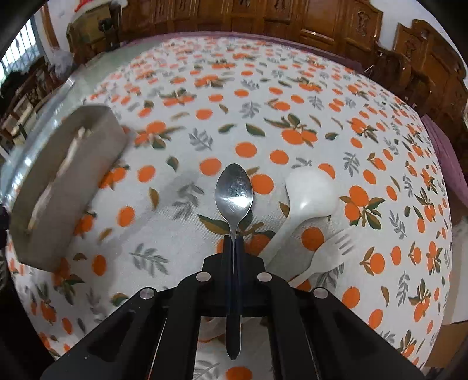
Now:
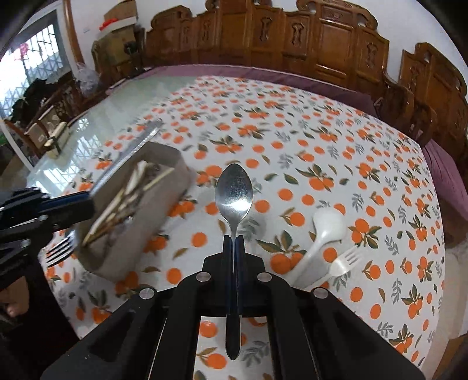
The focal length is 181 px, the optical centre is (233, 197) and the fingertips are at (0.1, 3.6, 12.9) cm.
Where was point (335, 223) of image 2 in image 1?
[320, 192]
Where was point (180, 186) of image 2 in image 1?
[110, 149]
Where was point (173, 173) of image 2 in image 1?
[97, 136]
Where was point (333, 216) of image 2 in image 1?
[317, 182]
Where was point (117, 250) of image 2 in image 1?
[37, 234]
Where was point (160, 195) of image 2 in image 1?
[81, 161]
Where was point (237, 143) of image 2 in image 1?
[191, 95]
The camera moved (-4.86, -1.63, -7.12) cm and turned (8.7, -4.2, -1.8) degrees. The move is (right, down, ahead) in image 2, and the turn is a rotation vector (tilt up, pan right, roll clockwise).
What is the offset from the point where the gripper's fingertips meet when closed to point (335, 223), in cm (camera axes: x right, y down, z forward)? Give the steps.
Same point in image 1: (320, 192)
Lens distortion: too large to triangulate
Estimated depth: about 20.1 cm
Right of the camera: about 13.0 cm
Down from the camera: about 3.3 cm
From the fingertips = (right, down, depth) - fingertips = (13.0, 3.3, 20.1) - (0.1, 3.6, 12.9) = (12.9, -0.3, 7.2) cm
Between the fingers? no
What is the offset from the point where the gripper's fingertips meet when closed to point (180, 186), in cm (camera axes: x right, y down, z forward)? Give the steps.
Same point in image 1: (110, 149)
Lens distortion: too large to triangulate
Estimated depth: about 25.2 cm
Right of the camera = (x - centre x) * depth / focal length = (180 - 233) * 25.2 / 181 = -7.4 cm
Down from the camera = (y - centre y) * depth / focal length = (186 - 197) * 25.2 / 181 = -1.5 cm
From the fingertips = (right, down, depth) - fingertips = (-7.4, -1.5, 25.2) - (0.1, 3.6, 12.9) = (-7.5, -5.1, 12.3) cm
Between the fingers? no
